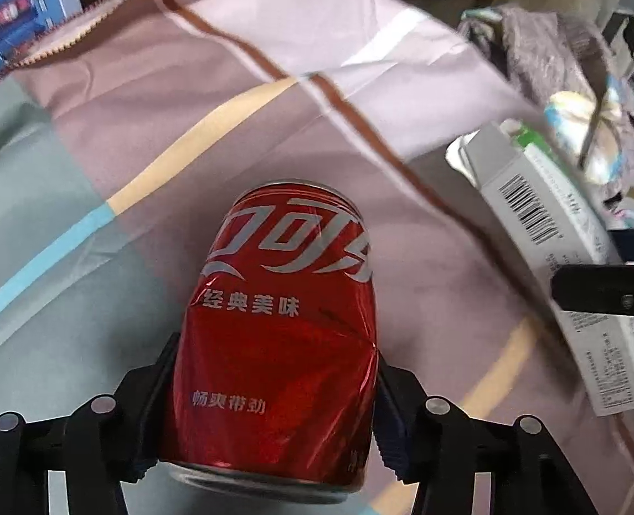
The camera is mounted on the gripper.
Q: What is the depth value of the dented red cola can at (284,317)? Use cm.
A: Maybe 8.5 cm.
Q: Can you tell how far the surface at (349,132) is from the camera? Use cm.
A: It's about 18.9 cm away.
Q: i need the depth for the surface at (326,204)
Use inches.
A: I'd estimate 4.3 in.
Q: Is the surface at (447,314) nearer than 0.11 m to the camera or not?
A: no
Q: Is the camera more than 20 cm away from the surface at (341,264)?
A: no
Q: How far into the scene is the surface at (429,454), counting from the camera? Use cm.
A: Looks like 6.7 cm.
